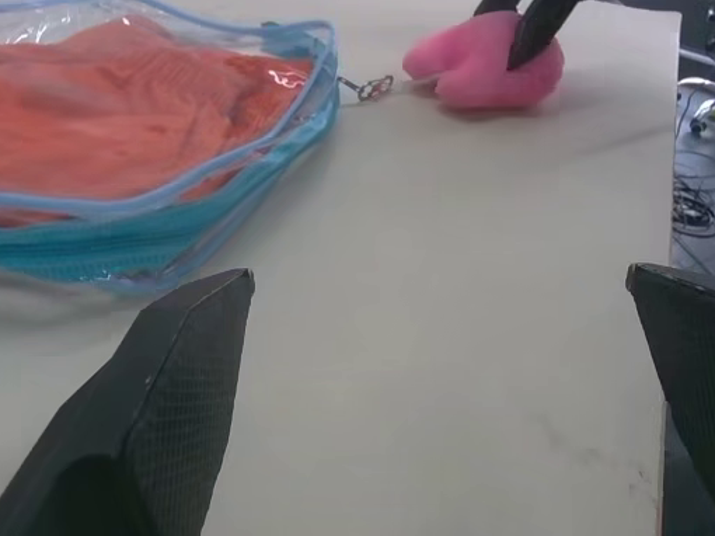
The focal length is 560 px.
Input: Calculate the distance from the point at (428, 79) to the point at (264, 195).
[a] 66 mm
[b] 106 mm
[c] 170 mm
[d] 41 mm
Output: c
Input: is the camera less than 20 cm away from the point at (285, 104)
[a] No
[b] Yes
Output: a
